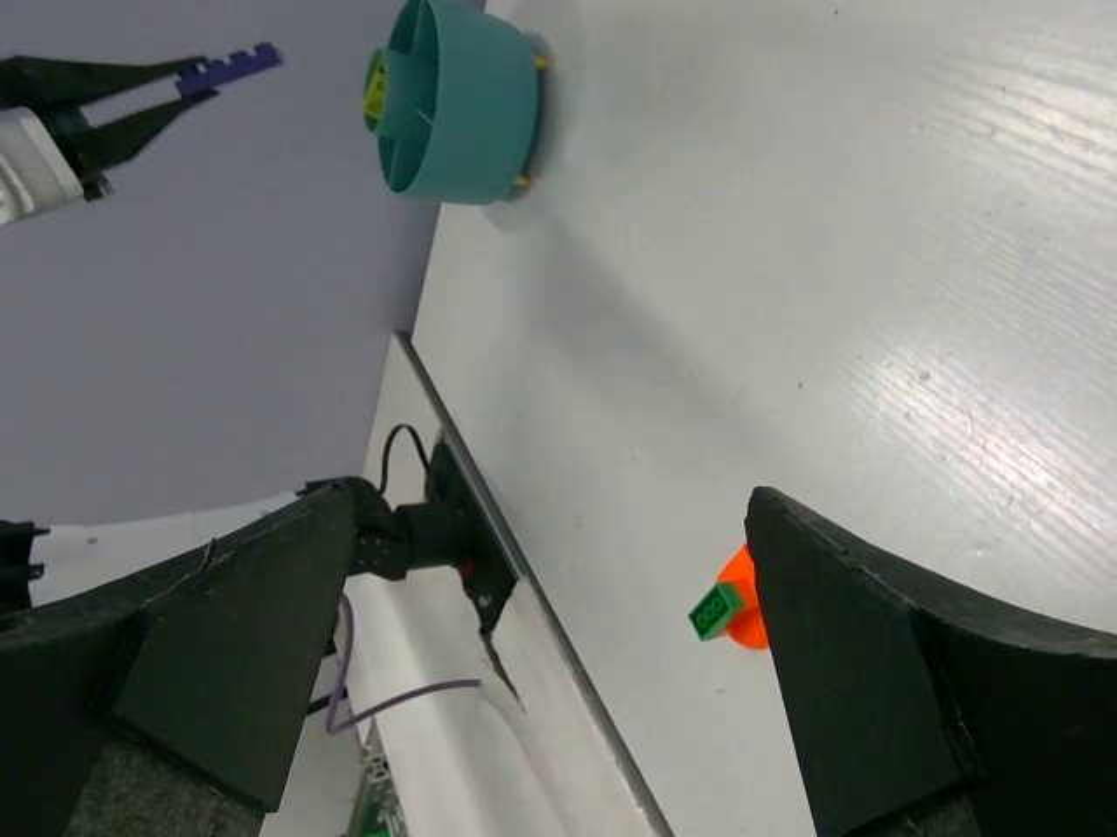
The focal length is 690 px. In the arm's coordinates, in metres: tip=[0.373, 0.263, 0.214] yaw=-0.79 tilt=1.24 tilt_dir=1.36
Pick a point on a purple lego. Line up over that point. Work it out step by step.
Purple lego: at (212, 74)
Where the gripper would land: (1015, 474)
Gap right in the image ≈ -0.328 m
Gap up in the image ≈ 0.235 m
Image right, in the arm's axes = (cos(yaw), sin(yaw)) = (cos(-0.79), sin(-0.79)) = (0.704, -0.710)
Image up, in the arm's axes = (-sin(yaw), cos(yaw)) = (0.710, 0.704)
Move = gap right × image right + gap up × image up = -0.328 × (0.704, -0.710) + 0.235 × (0.710, 0.704) = (-0.064, 0.398) m
Target = tip + move = (0.373, 0.263) + (-0.064, 0.398) = (0.309, 0.661) m
Distance to move = √((-0.064)² + 0.398²) = 0.403 m
Lined up before the move (within 0.02 m)? 0.403 ≥ 0.02, so no
